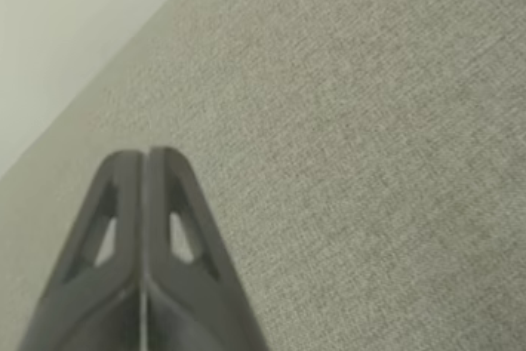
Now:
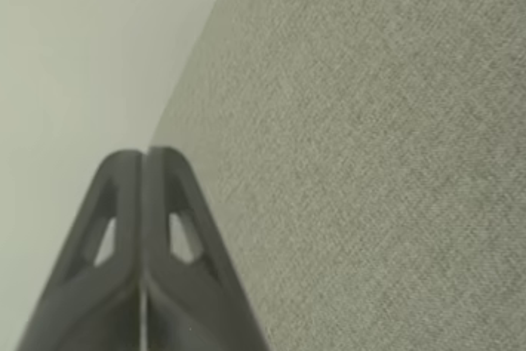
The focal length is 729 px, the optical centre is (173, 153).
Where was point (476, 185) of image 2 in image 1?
[367, 241]
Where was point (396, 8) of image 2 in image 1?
[334, 70]
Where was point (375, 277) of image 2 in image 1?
[253, 300]
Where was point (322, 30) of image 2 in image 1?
[258, 71]
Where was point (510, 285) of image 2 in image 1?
[376, 332]
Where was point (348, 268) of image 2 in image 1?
hidden
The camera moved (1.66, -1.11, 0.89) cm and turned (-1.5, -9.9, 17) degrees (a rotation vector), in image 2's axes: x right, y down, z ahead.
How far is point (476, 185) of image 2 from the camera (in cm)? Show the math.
Match in image 1: (367, 241)
Lens distortion: small
Corrected for the turn = (367, 241) rotated by (1.5, 9.9, -17) degrees = (524, 143)
Shift in x = 524 - 476 = 48 px
Pixels from centre = 524 - 173 = 351 px
Depth = (focal length · move right - pixels from centre · move ahead) / shift = (729 · 1.66 - 351 · 0.89) / 48 = (1210.14 - 312.39) / 48 = 897.75 / 48 = 18.7 cm
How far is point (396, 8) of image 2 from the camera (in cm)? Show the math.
Match in image 1: (334, 70)
Lens distortion: small
Corrected for the turn = (334, 70) rotated by (1.5, 9.9, -17) degrees = (435, -19)
Shift in x = 435 - 396 = 39 px
Pixels from centre = 435 - 173 = 262 px
Depth = (focal length · move right - pixels from centre · move ahead) / shift = (729 · 1.66 - 262 · 0.89) / 39 = (1210.14 - 233.18) / 39 = 976.96 / 39 = 25.1 cm
